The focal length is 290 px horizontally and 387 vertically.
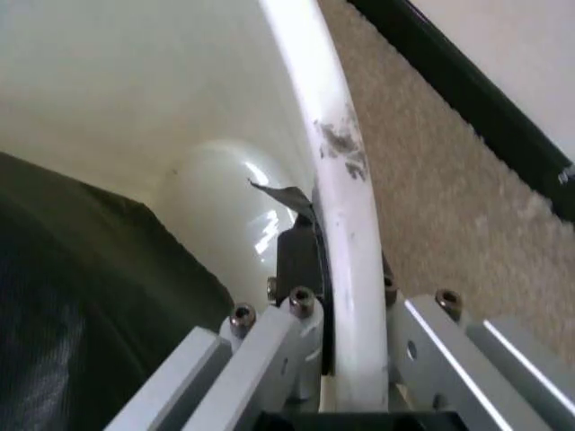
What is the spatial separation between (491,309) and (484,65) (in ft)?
0.642

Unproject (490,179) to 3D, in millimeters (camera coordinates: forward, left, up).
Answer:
(337, -238, 34)

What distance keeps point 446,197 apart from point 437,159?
3.6 cm

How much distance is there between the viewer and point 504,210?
33.3 centimetres

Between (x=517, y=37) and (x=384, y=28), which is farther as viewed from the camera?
(x=384, y=28)

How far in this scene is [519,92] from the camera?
0.287 m

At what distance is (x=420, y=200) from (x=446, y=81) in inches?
4.26

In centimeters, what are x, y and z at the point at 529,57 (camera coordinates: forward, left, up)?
(25.9, -21.8, 10.7)

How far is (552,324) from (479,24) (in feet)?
0.830

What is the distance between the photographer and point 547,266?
0.324 metres

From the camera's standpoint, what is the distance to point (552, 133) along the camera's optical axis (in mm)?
287

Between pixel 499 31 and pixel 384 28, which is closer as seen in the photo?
pixel 499 31

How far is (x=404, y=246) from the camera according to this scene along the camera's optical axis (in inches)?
13.02

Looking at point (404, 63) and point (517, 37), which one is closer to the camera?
point (517, 37)

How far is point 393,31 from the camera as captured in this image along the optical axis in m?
0.351

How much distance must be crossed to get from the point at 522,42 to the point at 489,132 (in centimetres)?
9.1

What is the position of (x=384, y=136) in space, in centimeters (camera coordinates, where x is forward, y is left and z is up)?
(35.1, -12.0, 7.4)

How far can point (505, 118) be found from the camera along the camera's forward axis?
31.2 centimetres

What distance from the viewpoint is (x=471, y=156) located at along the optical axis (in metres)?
0.341

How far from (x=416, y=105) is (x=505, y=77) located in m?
0.088

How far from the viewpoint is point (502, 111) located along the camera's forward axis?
310 mm
